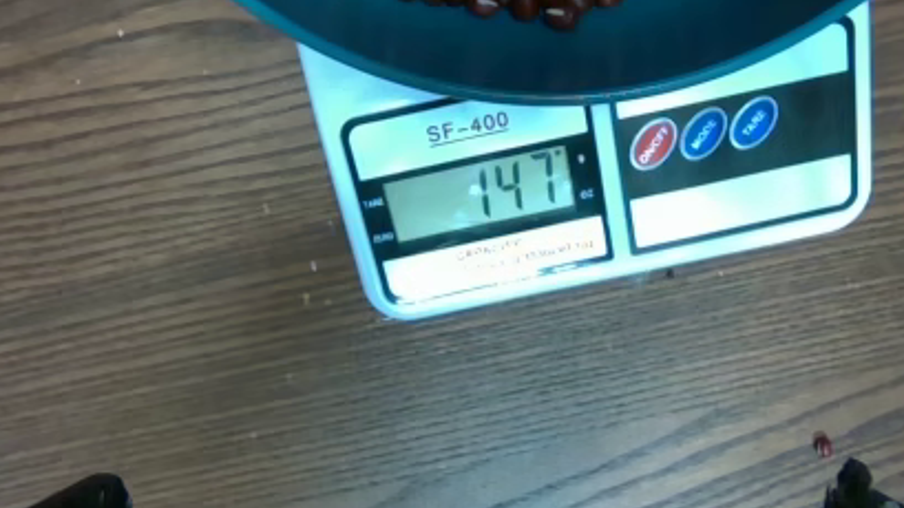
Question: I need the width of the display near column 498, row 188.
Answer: About 17mm

